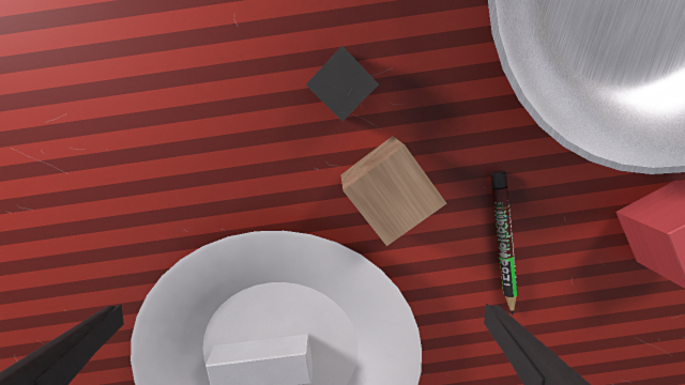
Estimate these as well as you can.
Give me the range from the camera to the pen seen at (504, 236). No need to be exact. Answer in a sentence.
From where the picture was taken, the pen seen at (504, 236) is about 8 in away.
For this image, is the plate seen at (277, 305) less than 6 in away from the camera?
no
Estimate how far the block seen at (391, 190) lies from the spot at (237, 43) in the physical scene. No need to be exact. Answer in a sentence.
The distance from the spot at (237, 43) to the block seen at (391, 190) is 4 in.
Determine whether the cube seen at (658, 231) is located at a distance greater than 3 in from the camera.
yes
Is it more than 5.5 in from the camera to the spot at (12, 299)?
yes
